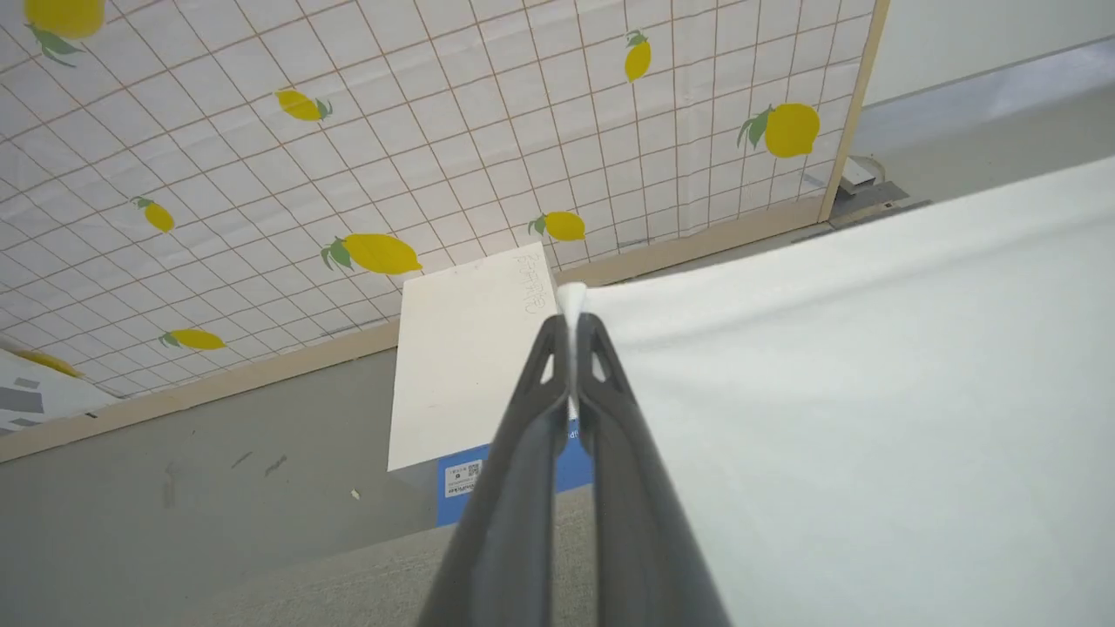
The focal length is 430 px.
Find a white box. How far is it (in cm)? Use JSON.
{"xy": [462, 366], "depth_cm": 53.5}
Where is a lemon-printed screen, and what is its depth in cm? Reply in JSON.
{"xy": [436, 131], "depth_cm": 49.8}
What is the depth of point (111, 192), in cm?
47.1
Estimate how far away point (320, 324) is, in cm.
69.6
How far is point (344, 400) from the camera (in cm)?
73.7
